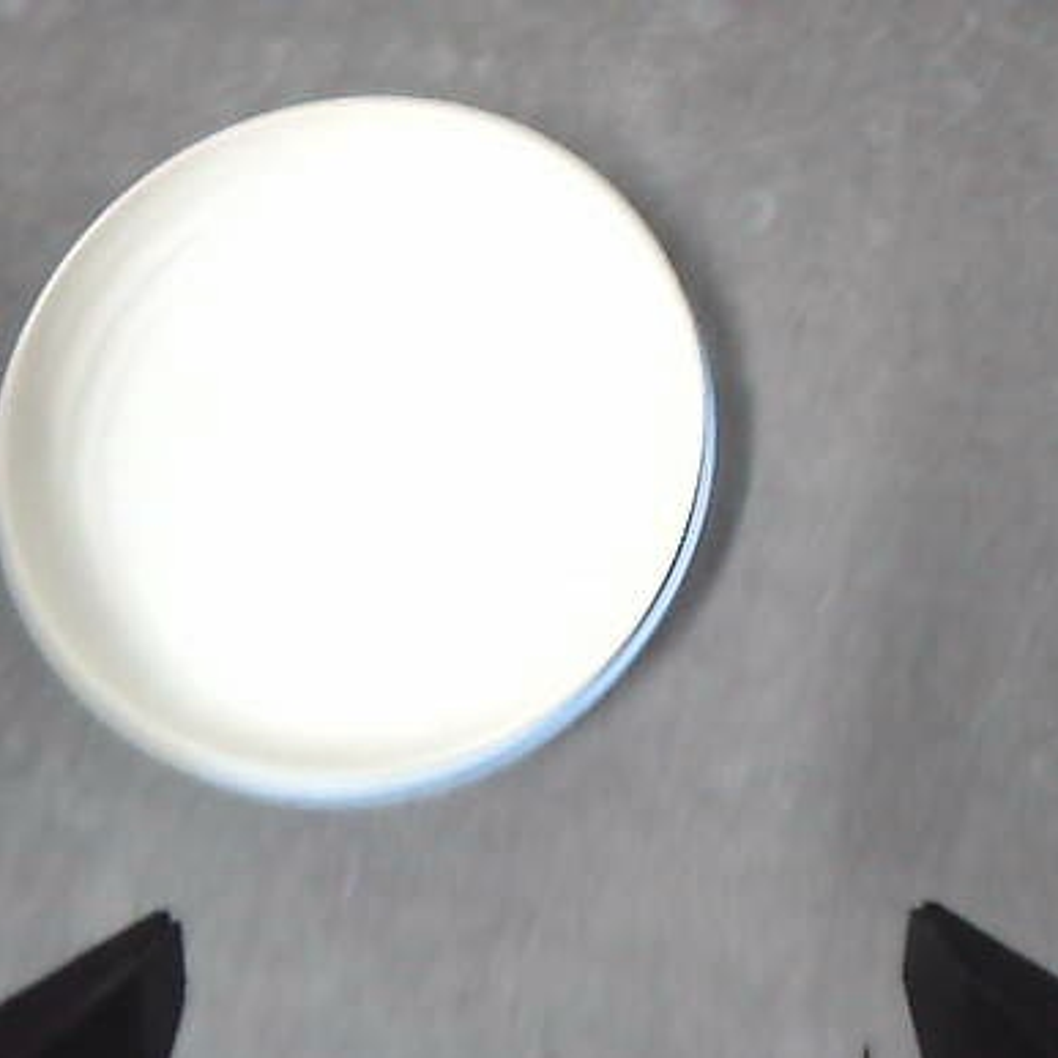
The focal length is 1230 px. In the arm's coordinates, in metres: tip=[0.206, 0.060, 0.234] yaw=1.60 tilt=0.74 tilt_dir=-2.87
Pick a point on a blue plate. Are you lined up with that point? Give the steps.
Blue plate: at (693, 523)
Spot straight below the gripper: (714, 1036)
Offset right in the image ≈ 0.002 m
Offset up in the image ≈ 0.132 m
Image right, in the arm's axes = (cos(yaw), sin(yaw)) = (cos(1.60), sin(1.60)) = (-0.029, 1.000)
Image up, in the arm's axes = (-sin(yaw), cos(yaw)) = (-1.000, -0.029)
Move = offset right × image right + offset up × image up = 0.002 × (-0.029, 1.000) + 0.132 × (-1.000, -0.029) = (-0.132, -0.002) m
Target = tip + move = (0.206, 0.060) + (-0.132, -0.002) = (0.074, 0.058) m
Length of the move = √((-0.132)² + (-0.002)²) = 0.132 m
Lined up (within 0.02 m)? 0.132 ≥ 0.02, so no
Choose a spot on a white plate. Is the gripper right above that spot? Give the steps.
White plate: at (354, 446)
Spot straight below the gripper: (714, 1036)
Offset right in the image ≈ -0.102 m
Offset up in the image ≈ 0.172 m
Image right, in the arm's axes = (cos(yaw), sin(yaw)) = (cos(1.60), sin(1.60)) = (-0.029, 1.000)
Image up, in the arm's axes = (-sin(yaw), cos(yaw)) = (-1.000, -0.029)
Move = offset right × image right + offset up × image up = -0.102 × (-0.029, 1.000) + 0.172 × (-1.000, -0.029) = (-0.169, -0.107) m
Target = tip + move = (0.206, 0.060) + (-0.169, -0.107) = (0.037, -0.047) m
Length of the move = √((-0.169)² + (-0.107)²) = 0.200 m
Lined up (within 0.02 m)? 0.200 ≥ 0.02, so no
